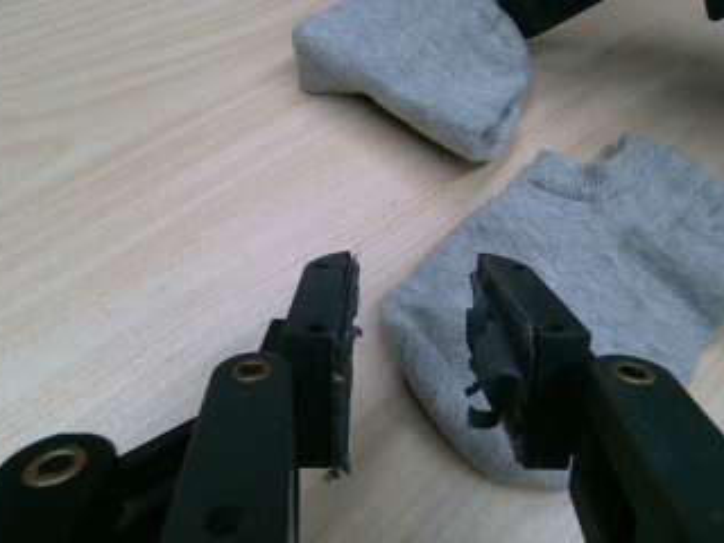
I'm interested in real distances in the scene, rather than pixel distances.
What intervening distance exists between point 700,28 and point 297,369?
0.302m

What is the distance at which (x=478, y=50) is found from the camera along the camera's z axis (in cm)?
19.1

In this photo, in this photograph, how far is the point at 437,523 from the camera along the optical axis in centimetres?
11.6

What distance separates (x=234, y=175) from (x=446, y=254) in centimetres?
7.5

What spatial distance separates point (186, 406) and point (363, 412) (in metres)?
0.045

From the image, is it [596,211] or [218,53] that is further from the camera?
[218,53]

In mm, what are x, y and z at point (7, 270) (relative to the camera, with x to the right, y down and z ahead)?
(-98, 0, 138)

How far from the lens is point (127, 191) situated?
6.18 inches

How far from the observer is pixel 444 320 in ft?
0.455

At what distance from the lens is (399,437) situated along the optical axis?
0.125 metres

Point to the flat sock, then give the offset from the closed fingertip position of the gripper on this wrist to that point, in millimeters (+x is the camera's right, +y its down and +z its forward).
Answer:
(621, 252), offset (74, -14, 47)

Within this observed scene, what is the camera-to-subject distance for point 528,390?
0.073m

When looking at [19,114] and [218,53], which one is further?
[218,53]

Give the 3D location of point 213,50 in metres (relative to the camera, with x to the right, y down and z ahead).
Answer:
(-0.060, -0.089, 0.199)

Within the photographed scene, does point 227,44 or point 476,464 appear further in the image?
point 227,44

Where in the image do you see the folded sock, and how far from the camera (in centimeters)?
(426, 55), 18.4 centimeters

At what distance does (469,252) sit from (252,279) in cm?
6.7

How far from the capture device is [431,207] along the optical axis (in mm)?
168

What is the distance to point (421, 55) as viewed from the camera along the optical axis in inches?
7.22
